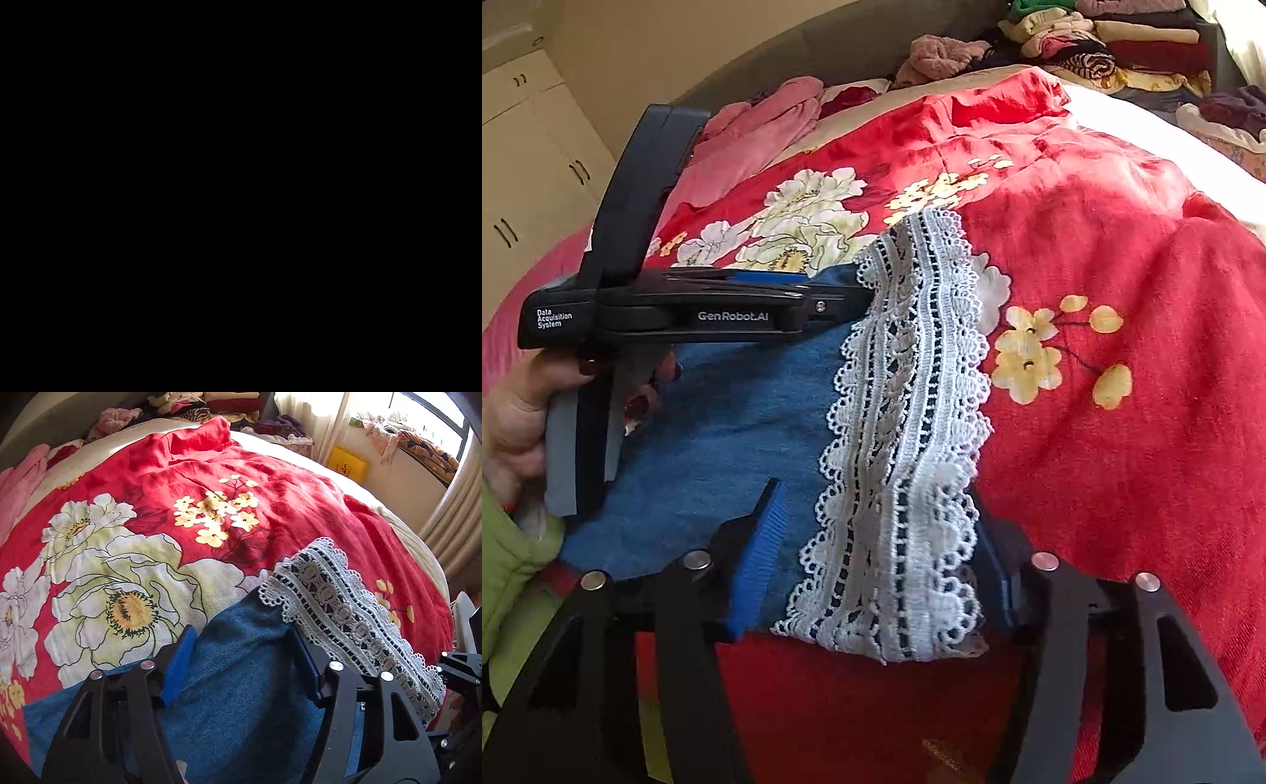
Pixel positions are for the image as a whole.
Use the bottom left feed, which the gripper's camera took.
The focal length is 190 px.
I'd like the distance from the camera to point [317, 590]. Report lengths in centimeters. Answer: 11.1
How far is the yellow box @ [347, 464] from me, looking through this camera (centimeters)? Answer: 98.0
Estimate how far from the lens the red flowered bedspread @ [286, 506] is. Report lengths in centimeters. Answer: 17.7
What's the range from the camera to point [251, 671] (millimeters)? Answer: 96
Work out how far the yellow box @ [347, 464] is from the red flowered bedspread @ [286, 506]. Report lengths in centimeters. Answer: 135.2
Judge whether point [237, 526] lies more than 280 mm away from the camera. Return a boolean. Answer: False
